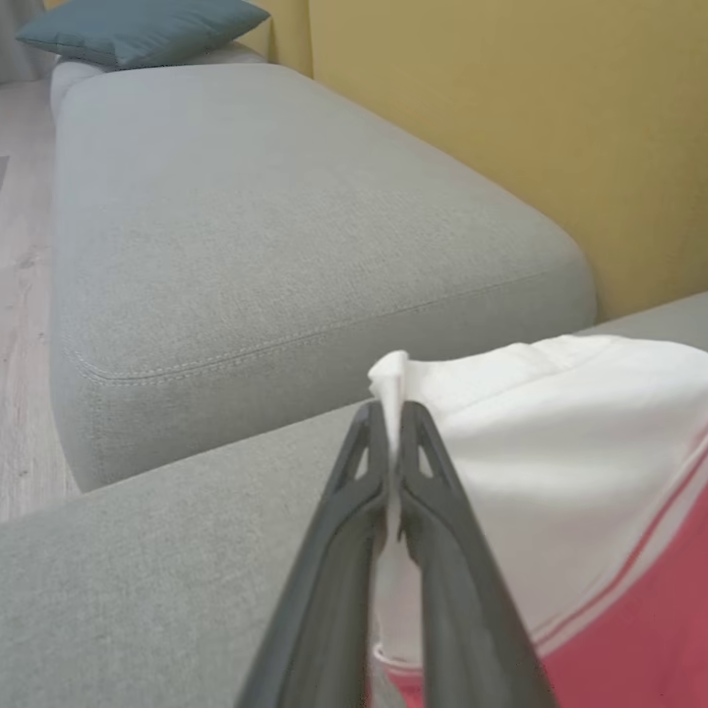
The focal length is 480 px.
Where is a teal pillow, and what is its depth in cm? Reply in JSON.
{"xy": [145, 30], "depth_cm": 110.7}
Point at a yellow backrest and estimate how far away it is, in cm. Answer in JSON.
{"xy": [626, 129], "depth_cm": 50.8}
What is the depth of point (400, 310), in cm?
43.8
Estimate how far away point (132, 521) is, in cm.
23.4
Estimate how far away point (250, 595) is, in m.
0.200
